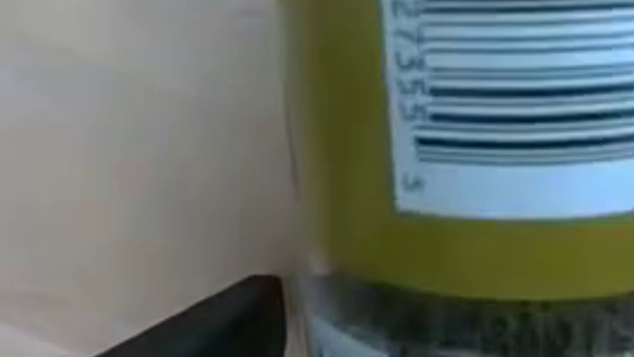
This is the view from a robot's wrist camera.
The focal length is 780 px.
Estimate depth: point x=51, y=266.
12.8 centimetres

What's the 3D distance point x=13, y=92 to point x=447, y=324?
7.9 centimetres

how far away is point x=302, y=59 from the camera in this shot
7.0 centimetres

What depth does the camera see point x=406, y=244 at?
6.5 centimetres

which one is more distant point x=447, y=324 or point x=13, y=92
point x=13, y=92

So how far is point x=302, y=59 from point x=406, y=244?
1.9 centimetres

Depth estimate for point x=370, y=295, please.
6.9 centimetres

